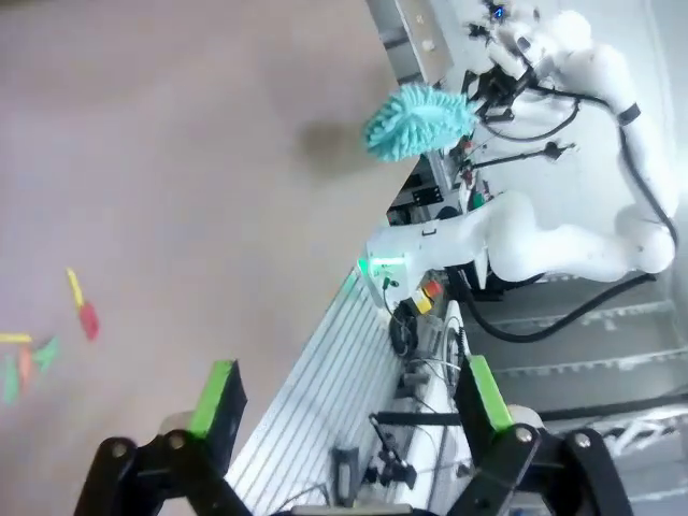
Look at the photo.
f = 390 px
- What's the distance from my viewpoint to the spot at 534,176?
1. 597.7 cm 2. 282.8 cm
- 2
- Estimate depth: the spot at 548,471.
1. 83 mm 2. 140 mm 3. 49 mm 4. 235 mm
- 1
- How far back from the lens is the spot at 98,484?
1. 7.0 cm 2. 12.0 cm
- 1
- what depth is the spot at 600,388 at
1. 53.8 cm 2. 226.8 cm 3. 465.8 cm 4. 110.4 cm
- 2
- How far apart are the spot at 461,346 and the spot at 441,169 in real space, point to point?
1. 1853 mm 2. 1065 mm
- 2
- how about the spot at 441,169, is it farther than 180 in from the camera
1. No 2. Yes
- 1
